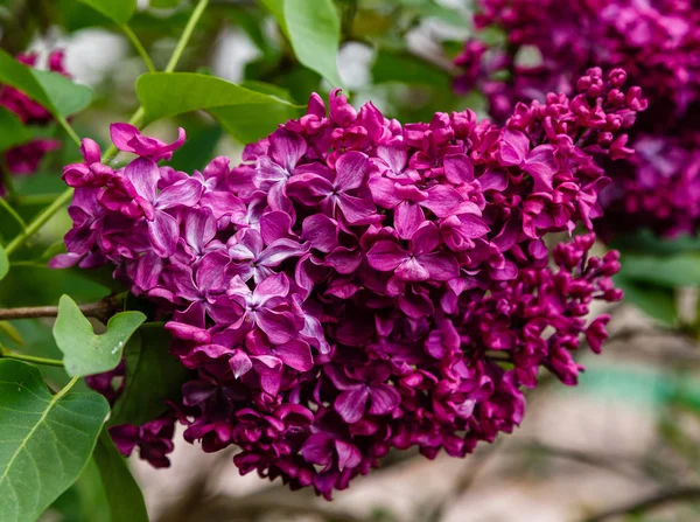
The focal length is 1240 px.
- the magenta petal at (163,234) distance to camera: 11 inches
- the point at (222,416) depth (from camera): 12 inches
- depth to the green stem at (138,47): 15 inches
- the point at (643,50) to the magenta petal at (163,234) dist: 8 inches
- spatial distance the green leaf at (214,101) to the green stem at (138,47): 3 inches
